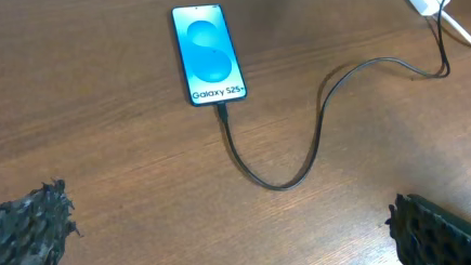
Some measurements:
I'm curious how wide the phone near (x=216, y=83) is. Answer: 73 millimetres
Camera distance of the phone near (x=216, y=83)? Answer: 463 millimetres
